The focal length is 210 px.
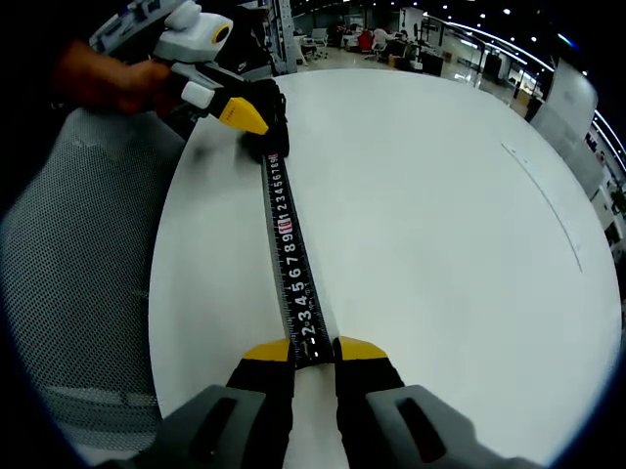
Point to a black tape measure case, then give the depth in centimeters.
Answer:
(277, 141), 19.7 centimeters

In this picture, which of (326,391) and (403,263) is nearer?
(326,391)

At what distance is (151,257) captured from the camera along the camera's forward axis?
0.187m

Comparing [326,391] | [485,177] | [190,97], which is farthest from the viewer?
[485,177]

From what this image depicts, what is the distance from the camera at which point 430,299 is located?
136 mm

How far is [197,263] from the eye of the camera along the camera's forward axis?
6.38 inches

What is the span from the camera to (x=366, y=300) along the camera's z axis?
140mm

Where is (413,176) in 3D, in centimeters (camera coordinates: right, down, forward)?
(10.5, -7.1, 20.0)

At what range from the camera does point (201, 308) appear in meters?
0.142

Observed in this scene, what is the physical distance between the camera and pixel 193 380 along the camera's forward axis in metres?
0.112

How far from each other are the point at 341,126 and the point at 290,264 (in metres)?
0.216

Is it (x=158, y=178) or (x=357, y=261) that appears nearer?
(x=357, y=261)

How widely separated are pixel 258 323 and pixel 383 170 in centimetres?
19.0

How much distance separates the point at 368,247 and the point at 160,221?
228 mm

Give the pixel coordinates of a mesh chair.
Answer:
(78, 264)

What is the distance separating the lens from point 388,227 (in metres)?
0.169

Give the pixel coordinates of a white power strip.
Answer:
(542, 196)

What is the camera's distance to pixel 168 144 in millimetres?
258

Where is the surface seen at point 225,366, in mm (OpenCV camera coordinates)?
(-66, 91, 119)

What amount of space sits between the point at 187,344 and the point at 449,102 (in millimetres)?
638

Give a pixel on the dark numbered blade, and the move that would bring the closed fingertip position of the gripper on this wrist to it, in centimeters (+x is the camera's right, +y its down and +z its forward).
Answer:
(292, 266), offset (-2.0, -4.5, 1.5)
